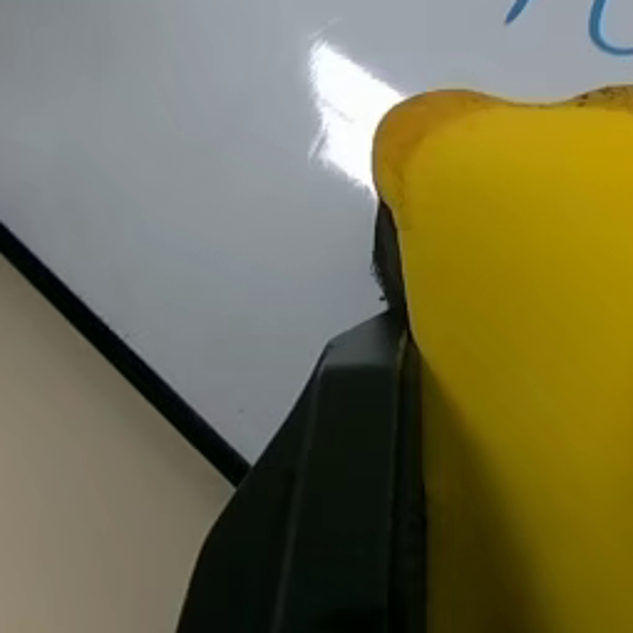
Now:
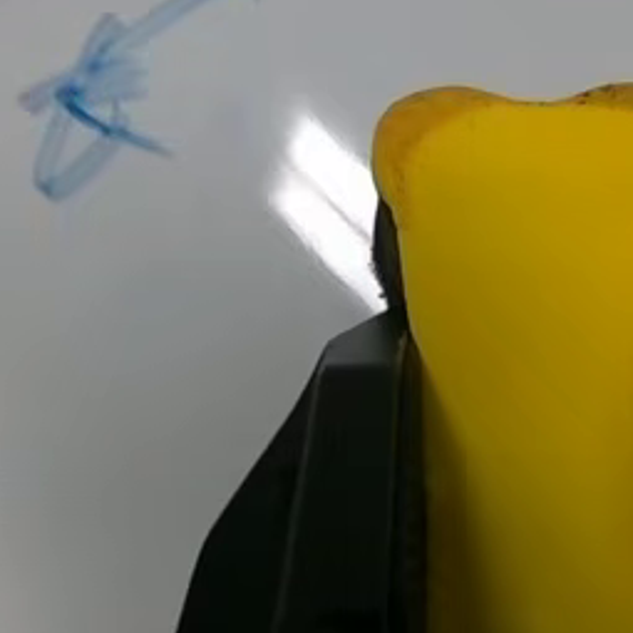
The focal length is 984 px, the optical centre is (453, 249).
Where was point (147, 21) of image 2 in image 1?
out of view
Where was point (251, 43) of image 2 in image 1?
out of view
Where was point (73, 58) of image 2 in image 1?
out of view
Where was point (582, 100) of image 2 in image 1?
on the gripper
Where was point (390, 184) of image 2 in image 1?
on the gripper
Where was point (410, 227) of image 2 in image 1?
on the gripper
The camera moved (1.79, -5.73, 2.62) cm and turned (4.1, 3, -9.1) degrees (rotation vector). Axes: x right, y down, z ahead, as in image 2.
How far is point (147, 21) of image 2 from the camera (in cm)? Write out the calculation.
In image 1: out of view, so can't triangulate
Depth: about 19.3 cm
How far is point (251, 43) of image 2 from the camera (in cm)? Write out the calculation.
In image 1: out of view, so can't triangulate
Depth: about 18.9 cm
